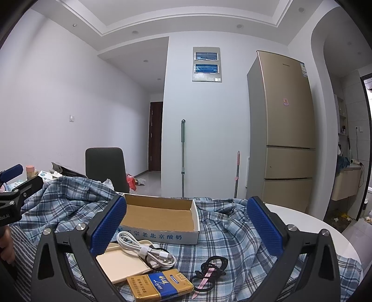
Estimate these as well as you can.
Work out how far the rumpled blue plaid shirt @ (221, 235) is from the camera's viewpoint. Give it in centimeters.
30.9 centimeters.
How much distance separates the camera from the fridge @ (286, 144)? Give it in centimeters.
88.7 centimeters.
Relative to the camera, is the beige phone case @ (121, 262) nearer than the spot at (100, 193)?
Yes.
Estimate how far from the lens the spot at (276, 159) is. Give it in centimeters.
91.4 centimeters.
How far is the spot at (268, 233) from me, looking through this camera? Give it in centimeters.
7.0 centimeters.
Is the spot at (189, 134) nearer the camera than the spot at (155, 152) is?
Yes.
